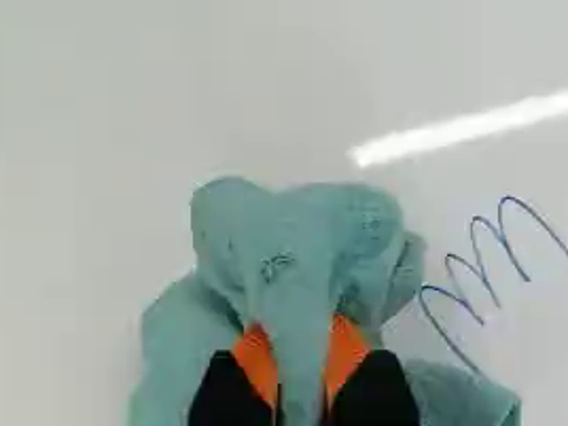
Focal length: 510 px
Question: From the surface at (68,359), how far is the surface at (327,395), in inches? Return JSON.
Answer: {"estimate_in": 8.5}

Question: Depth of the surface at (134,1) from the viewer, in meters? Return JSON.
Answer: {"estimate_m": 0.367}

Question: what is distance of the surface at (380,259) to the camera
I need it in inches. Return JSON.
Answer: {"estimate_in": 6.1}

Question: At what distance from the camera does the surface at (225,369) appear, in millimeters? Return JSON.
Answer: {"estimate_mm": 125}

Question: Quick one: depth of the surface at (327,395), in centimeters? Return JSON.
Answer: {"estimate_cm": 11.9}

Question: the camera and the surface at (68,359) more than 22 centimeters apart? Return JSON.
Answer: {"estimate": true}

